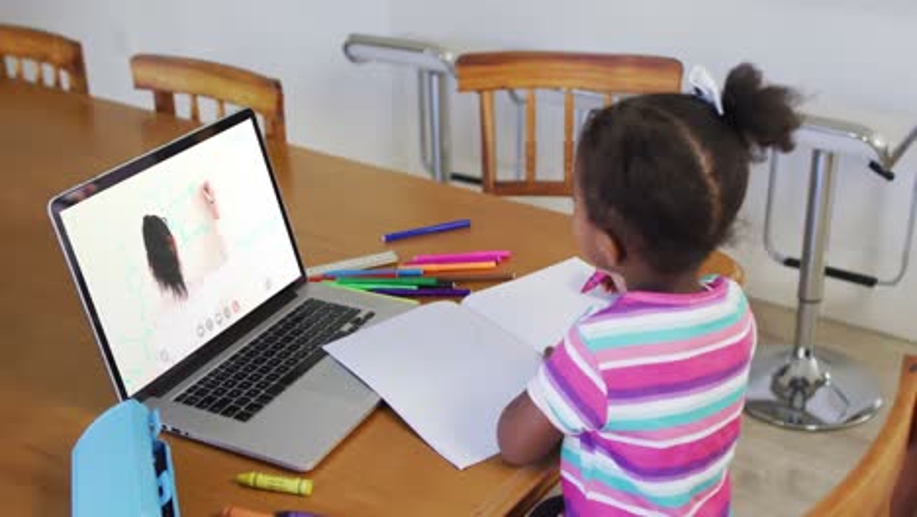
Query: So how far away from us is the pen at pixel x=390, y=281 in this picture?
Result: 2128mm
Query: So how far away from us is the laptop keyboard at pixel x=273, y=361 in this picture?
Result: 1939mm
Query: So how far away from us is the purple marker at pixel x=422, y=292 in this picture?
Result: 2105mm
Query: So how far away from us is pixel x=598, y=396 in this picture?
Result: 1704mm
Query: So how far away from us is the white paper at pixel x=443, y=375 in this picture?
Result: 1906mm
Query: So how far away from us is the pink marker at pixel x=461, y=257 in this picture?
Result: 2174mm
